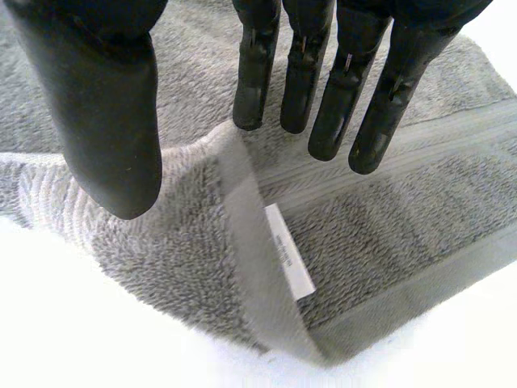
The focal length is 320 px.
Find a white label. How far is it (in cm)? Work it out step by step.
Location: (290, 251)
Edge pixels: (269, 206), (305, 296)
Apparent span = sqrt((305 - 269)^2 + (296 - 206)^2) = 97 px
Actual span: about 4.7 cm
Distance from the camera = focal length * actual span / apparent span = 320 * 4.7 / 97 = 15.5 cm
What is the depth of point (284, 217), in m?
0.163
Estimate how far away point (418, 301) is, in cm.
15.3
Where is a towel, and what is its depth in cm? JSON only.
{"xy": [404, 210], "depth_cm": 17.7}
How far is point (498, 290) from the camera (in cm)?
16.2
